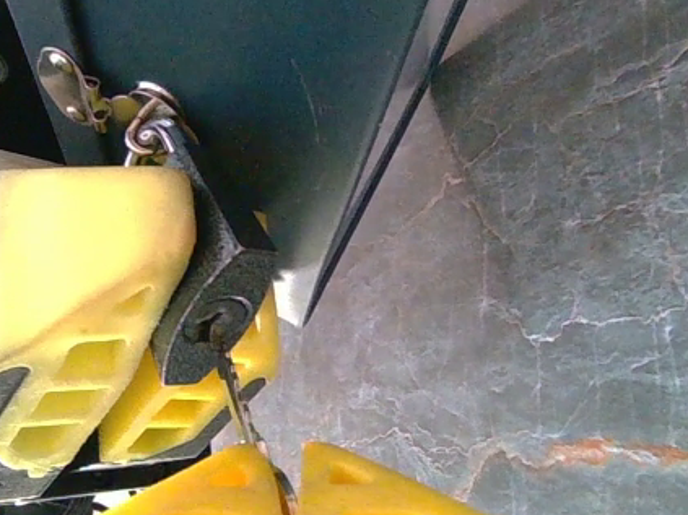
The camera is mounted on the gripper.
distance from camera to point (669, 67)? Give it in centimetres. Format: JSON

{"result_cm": 15.1}

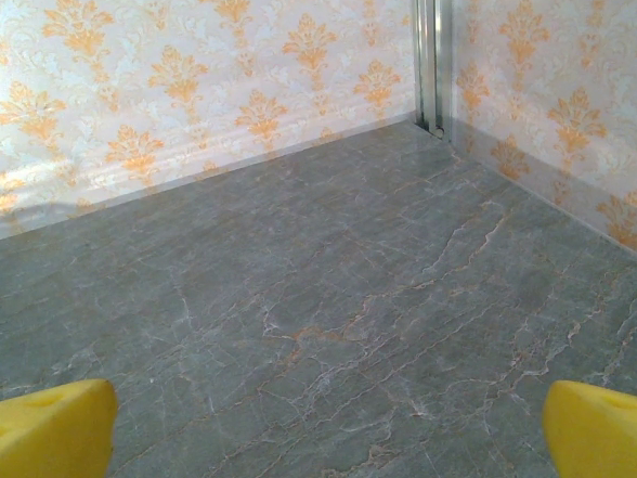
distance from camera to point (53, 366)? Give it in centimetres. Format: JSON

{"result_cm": 26.4}

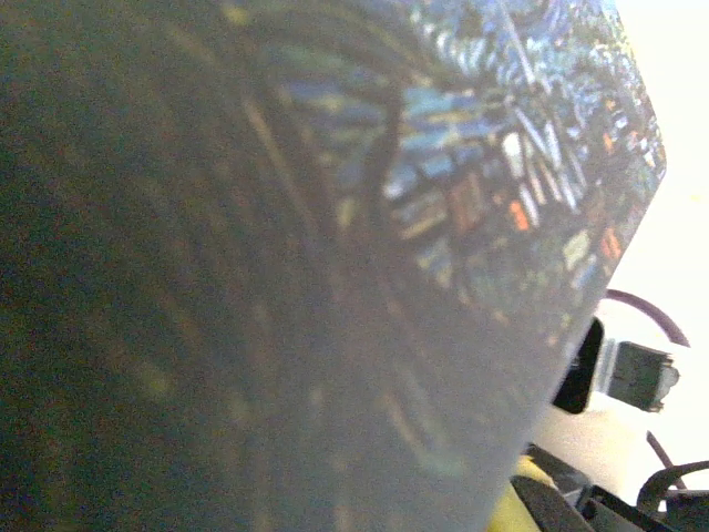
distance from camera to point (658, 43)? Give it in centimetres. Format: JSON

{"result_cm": 60.8}

